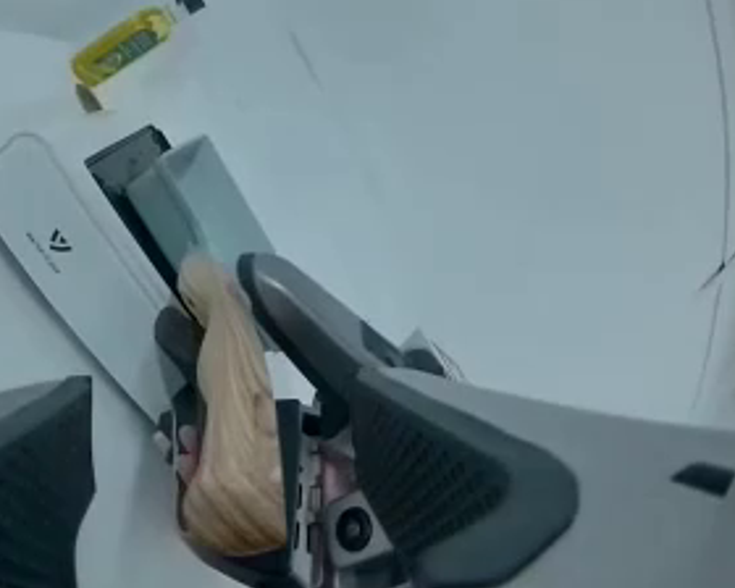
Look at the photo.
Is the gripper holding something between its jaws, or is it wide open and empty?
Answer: The gripper is closed around a light wooden object.
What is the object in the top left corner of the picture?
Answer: It is a bottle of yellow liquid with a dark cap.
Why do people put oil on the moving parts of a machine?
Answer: Oil reduces friction, so the parts move smoothly and wear out more slowly.
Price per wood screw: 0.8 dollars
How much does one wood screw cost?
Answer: One wood screw costs 0.8 dollars.
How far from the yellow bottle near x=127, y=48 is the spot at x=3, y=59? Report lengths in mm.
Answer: 198
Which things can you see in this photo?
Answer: I can see a dark grey gripper, a wooden-handled tool with a flat blade, a yellow bottle, a long pale case with a logo, and a white surface.
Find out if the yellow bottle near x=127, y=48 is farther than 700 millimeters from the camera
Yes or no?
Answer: No
